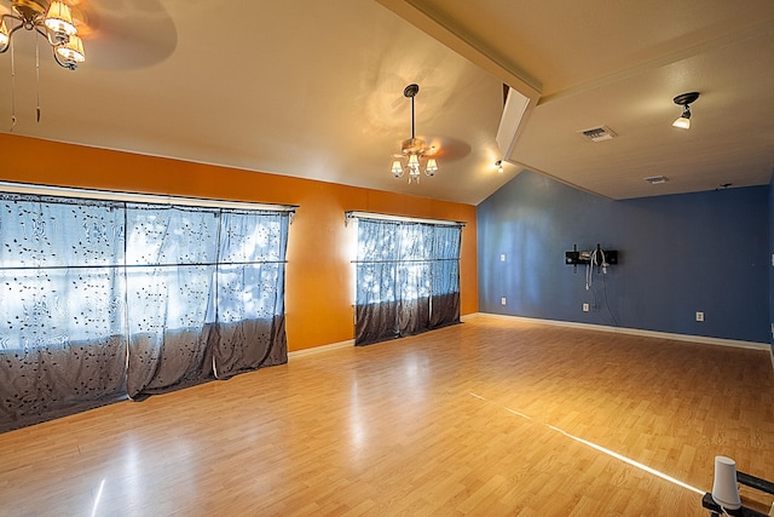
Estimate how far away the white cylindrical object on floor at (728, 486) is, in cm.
153.8
